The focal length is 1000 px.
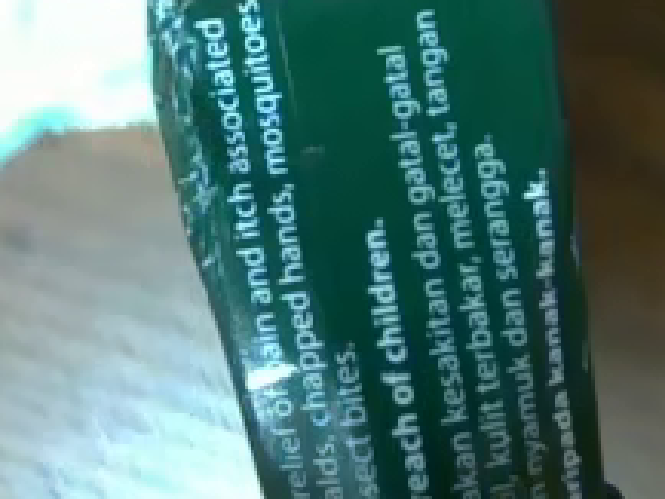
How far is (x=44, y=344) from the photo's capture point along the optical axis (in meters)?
0.149

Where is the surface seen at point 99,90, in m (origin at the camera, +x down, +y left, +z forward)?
(-0.019, 0.027, 0.119)

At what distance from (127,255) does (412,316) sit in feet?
0.314

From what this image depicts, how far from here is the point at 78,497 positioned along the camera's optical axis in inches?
5.92

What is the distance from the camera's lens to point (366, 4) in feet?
0.169

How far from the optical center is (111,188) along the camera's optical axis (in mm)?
145

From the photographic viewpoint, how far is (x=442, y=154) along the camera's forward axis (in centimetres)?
5.3

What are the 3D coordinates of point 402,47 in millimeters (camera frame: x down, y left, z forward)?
(-11, -4, 52)

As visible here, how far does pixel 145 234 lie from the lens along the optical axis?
144 millimetres

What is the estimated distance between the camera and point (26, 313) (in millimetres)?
149

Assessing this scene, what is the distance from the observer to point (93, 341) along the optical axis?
0.147 m

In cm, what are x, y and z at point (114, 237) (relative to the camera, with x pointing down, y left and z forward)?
(-0.2, 3.0, 14.5)

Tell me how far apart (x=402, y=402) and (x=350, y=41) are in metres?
0.020

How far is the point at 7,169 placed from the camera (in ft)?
0.485
